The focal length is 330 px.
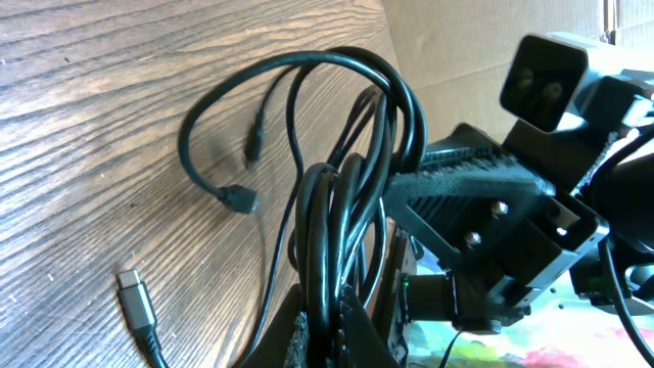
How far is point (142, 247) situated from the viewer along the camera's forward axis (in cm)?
17.1

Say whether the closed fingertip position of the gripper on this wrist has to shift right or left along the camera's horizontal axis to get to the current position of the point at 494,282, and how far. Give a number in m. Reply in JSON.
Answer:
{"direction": "right", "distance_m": 0.086}

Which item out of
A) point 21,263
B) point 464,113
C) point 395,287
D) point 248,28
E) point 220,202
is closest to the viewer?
point 21,263

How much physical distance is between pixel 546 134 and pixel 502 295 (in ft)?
0.296

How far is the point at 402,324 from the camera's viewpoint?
43.6 cm

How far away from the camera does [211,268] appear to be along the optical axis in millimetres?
210

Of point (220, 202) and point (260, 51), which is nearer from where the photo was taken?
point (220, 202)

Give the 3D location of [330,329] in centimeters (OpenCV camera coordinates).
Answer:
(0.1, 3.4, 7.8)

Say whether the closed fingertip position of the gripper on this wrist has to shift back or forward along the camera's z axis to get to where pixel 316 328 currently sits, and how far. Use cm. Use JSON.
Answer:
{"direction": "back", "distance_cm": 1.7}

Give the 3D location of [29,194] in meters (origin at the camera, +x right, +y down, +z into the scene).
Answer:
(-0.120, 0.004, 0.132)

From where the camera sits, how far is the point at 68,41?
15.4cm

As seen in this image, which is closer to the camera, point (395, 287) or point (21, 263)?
point (21, 263)

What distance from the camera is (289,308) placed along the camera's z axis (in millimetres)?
77

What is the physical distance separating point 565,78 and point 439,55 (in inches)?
28.74

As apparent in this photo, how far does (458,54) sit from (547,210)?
0.744 m

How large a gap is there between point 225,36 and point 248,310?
20.5 centimetres

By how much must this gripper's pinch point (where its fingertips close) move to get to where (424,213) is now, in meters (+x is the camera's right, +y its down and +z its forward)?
(0.046, -0.020, 0.061)

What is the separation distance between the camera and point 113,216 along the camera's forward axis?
6.34 inches

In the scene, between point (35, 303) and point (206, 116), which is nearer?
point (35, 303)

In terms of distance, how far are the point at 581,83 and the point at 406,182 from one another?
0.305 feet

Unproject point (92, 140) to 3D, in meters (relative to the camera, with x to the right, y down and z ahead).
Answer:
(-0.112, -0.021, 0.157)

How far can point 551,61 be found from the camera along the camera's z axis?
0.159 m

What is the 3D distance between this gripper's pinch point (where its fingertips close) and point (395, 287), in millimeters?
380

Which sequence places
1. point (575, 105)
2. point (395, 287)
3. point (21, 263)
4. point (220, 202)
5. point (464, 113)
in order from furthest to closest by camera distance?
point (464, 113), point (395, 287), point (220, 202), point (575, 105), point (21, 263)

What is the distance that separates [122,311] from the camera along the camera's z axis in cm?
15.7

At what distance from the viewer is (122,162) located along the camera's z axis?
0.169m

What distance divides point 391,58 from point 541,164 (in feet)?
2.177
